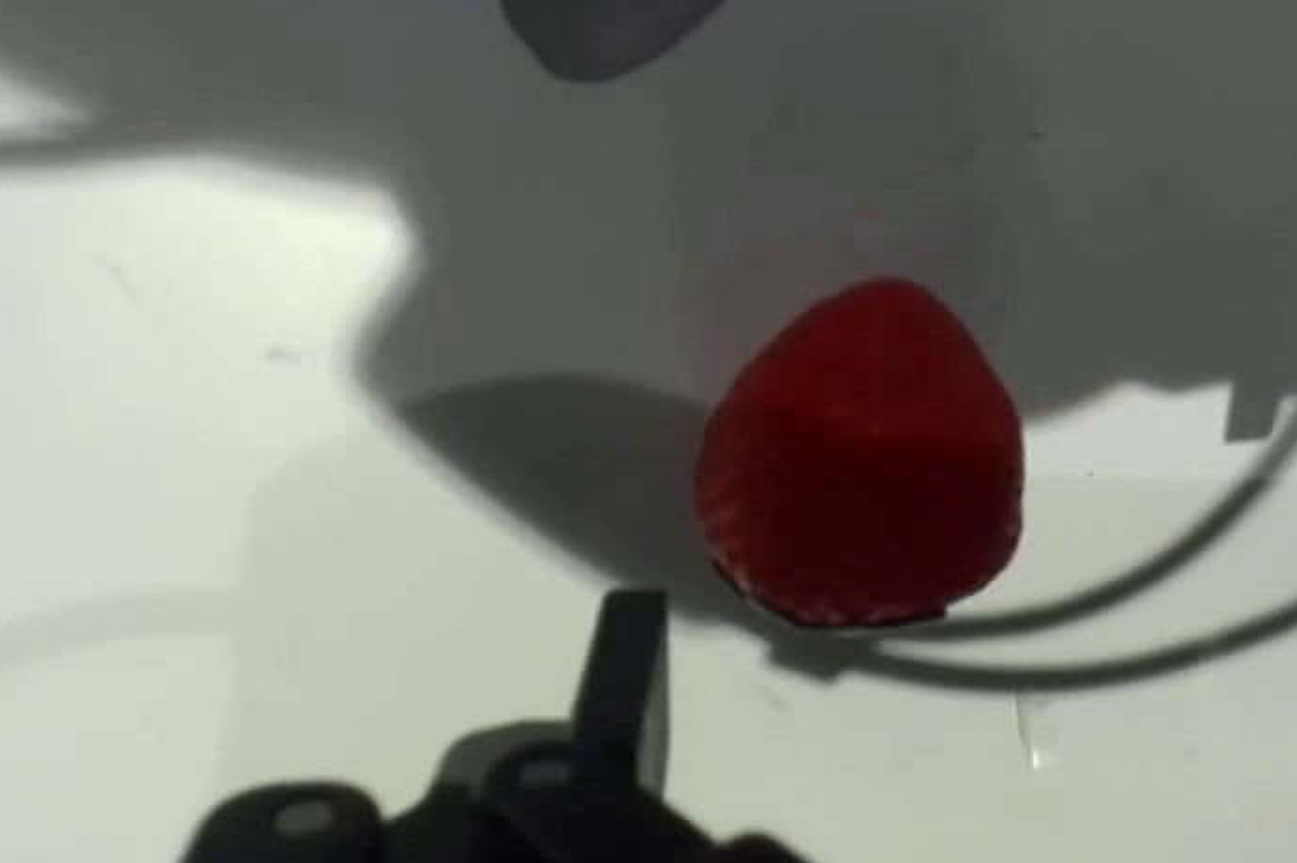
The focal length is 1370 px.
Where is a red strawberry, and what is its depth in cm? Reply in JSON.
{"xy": [860, 452], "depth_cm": 17.4}
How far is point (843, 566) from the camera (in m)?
0.177
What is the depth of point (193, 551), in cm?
20.6
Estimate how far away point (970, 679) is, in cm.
23.5
